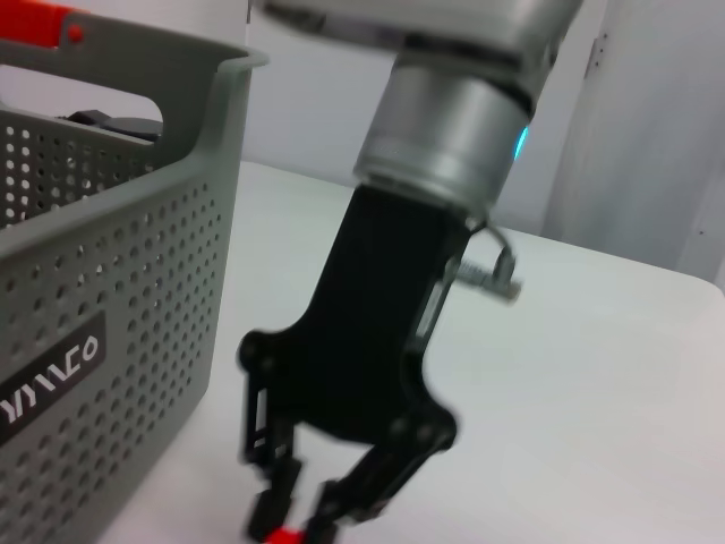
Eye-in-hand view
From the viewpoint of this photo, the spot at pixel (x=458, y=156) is 23.3cm away.
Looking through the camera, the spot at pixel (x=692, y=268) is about 165.0cm away.
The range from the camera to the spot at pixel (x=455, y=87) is 23.3cm.
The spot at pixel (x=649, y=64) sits 81.5cm from the camera.
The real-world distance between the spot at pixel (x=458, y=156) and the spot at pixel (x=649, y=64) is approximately 69.1cm.
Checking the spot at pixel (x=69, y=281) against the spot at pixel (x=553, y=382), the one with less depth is the spot at pixel (x=69, y=281).
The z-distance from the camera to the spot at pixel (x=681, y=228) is 100.9cm.
